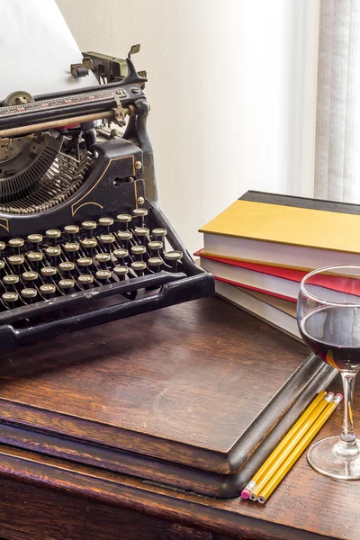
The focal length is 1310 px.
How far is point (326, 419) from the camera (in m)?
1.38
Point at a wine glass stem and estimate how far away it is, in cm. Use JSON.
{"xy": [348, 412], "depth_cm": 129.9}
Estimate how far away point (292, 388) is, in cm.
140.7
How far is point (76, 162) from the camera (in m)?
1.67
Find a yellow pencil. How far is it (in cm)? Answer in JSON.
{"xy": [298, 451], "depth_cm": 131.3}
